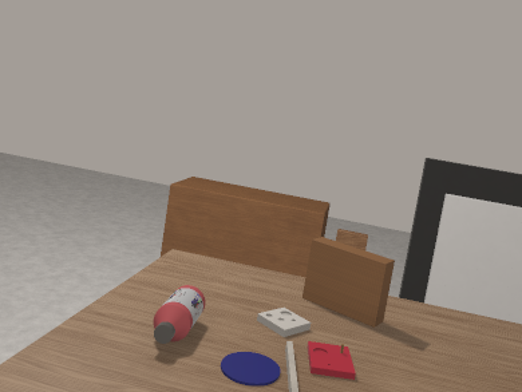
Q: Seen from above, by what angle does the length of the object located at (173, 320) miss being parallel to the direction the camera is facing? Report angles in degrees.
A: 7
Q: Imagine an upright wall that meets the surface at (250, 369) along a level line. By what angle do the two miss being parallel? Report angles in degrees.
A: 90
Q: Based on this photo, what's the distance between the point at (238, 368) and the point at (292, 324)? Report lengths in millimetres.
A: 183
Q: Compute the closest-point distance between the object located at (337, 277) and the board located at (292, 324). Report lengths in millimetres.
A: 105
